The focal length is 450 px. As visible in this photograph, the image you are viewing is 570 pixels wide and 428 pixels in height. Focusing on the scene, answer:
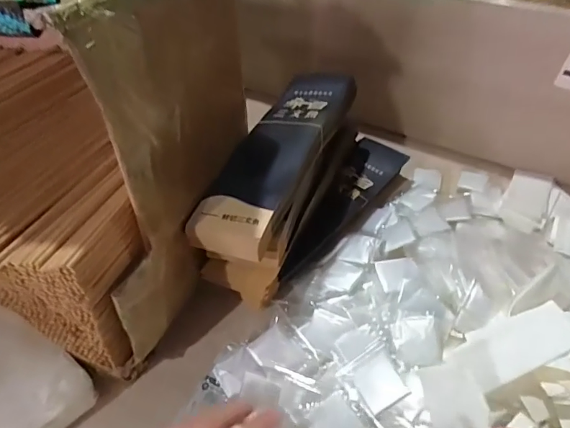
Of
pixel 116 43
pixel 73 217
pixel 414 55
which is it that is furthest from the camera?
pixel 414 55

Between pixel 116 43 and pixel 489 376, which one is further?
pixel 489 376

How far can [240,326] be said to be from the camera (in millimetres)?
460

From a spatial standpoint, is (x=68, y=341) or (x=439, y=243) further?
(x=439, y=243)

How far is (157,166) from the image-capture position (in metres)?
0.343

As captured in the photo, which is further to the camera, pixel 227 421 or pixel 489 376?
pixel 489 376

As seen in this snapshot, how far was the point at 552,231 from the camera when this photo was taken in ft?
1.636

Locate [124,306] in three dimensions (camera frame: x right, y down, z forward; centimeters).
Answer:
(-12.7, 7.4, 35.5)

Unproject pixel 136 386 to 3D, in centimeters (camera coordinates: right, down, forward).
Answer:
(-14.5, 16.8, 43.4)

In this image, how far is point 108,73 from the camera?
0.278 m

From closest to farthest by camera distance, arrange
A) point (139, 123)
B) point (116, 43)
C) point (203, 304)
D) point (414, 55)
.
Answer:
point (116, 43), point (139, 123), point (203, 304), point (414, 55)

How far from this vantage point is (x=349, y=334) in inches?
16.17

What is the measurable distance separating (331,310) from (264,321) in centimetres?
7.3

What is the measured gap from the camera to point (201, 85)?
377 mm

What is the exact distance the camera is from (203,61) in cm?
37.1

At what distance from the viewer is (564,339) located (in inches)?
14.73

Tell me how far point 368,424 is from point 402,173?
348mm

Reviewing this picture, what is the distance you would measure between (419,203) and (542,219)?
0.136 m

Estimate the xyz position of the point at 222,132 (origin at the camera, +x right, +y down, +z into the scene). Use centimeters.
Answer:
(-6.1, -7.9, 43.4)

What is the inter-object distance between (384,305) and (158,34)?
0.996 feet

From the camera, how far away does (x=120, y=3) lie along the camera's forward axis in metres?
0.276

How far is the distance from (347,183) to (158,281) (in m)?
0.268

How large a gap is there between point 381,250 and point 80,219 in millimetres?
310
